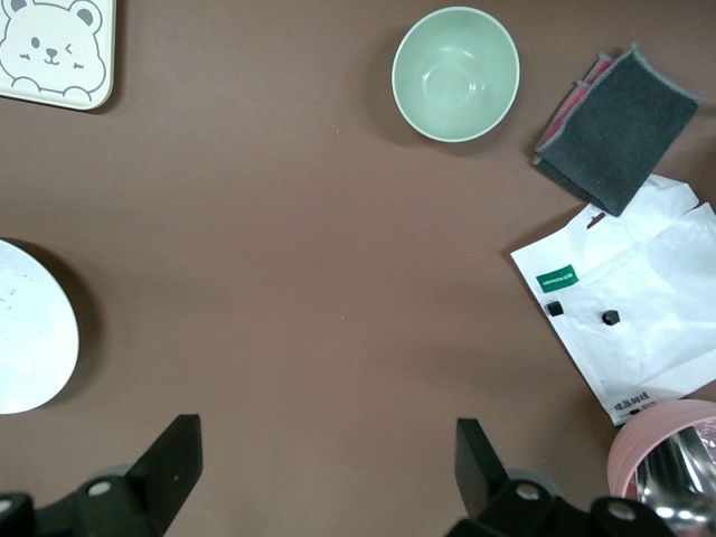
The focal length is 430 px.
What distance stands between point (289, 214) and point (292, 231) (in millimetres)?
19

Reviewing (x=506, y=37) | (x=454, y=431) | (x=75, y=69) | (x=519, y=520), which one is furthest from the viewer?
(x=454, y=431)

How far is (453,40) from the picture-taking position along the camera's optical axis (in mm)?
427

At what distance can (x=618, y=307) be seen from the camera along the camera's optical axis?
49.7 cm

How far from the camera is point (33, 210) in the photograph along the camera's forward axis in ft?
1.650

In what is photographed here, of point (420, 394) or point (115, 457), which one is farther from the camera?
point (115, 457)

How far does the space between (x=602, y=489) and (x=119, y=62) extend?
778 mm

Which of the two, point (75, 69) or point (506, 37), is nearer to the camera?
point (506, 37)

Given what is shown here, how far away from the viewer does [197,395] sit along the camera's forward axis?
55.0cm

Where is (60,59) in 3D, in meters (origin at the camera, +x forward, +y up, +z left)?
(0.460, 0.226, 0.322)

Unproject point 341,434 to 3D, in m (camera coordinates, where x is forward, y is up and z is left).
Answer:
(0.556, -0.211, 0.025)

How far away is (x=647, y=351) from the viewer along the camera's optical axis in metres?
0.506

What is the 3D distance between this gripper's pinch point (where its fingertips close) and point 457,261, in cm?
36.4

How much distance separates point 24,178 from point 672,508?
0.831 metres

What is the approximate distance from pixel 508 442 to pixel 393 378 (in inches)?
6.79

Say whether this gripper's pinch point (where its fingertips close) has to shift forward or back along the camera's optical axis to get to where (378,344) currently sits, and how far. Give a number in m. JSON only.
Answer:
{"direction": "forward", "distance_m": 0.362}

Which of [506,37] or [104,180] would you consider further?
[104,180]

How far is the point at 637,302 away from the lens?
495mm

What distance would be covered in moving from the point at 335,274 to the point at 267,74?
0.231 meters

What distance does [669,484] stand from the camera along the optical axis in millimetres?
489

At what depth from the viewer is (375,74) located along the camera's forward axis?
1.501 feet

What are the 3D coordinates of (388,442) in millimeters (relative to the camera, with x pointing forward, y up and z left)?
(556, -222, -36)

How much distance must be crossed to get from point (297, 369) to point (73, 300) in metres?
0.287

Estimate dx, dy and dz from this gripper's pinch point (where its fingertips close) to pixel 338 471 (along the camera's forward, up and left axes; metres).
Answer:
(0.405, -0.206, 0.019)

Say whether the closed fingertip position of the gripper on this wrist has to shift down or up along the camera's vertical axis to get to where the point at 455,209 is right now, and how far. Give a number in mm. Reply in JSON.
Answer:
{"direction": "up", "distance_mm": 128}

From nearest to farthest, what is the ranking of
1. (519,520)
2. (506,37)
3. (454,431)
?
(519,520)
(506,37)
(454,431)

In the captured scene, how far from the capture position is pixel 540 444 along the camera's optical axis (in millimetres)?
550
